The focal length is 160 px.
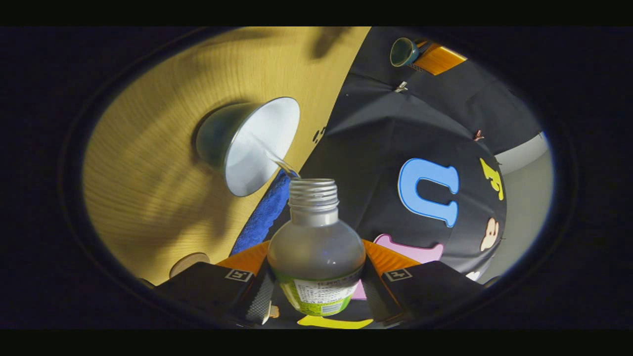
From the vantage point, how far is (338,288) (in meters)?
0.088

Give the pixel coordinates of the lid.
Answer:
(405, 52)

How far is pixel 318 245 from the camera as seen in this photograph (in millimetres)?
88

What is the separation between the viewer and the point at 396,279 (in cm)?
6.7

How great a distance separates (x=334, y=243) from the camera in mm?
91

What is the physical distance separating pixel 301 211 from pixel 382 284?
0.219 ft

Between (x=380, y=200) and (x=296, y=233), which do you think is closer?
(x=296, y=233)

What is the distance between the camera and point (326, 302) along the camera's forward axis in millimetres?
92

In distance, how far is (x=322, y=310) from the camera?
0.098 m

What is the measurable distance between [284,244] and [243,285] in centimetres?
3.9

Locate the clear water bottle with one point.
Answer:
(316, 247)

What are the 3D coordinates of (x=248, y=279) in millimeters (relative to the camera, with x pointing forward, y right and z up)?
(71, -34, -53)

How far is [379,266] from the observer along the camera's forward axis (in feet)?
0.292

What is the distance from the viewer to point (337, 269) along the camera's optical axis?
0.084 metres

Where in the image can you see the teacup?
(252,146)

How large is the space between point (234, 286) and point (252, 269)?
26 millimetres

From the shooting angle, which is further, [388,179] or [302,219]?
[388,179]

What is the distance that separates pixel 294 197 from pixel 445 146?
69.7 centimetres

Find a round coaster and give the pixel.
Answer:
(190, 264)

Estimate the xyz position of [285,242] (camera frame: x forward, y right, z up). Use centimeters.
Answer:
(9.4, -1.6, -3.4)

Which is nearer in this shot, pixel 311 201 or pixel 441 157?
pixel 311 201
